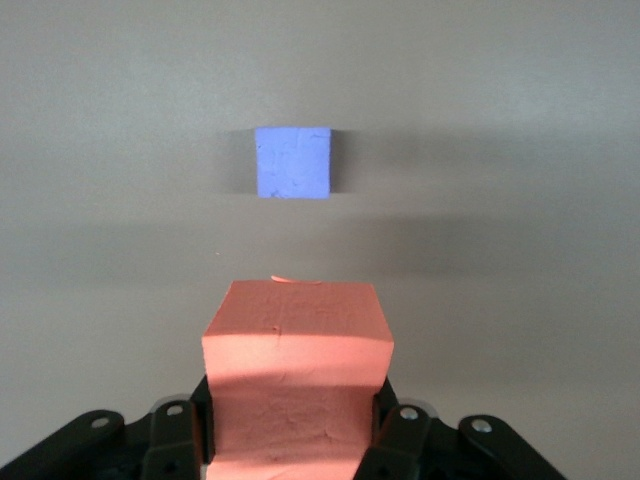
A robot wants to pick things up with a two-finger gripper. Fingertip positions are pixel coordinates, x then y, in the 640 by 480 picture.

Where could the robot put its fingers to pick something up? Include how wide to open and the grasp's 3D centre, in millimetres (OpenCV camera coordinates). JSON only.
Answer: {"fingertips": [[250, 160], [341, 161]], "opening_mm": 82, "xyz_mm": [-25, -75, 351]}

